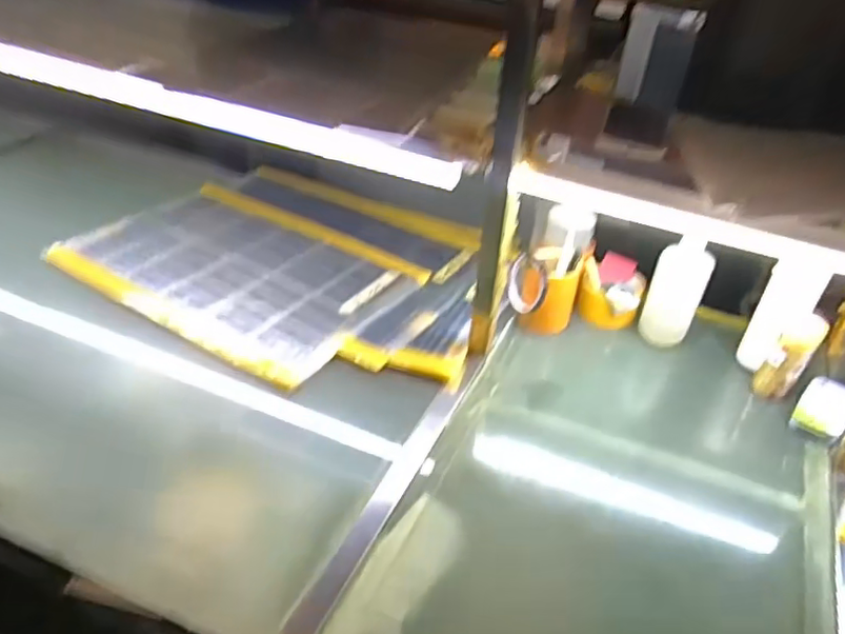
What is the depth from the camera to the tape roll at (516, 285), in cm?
97.3
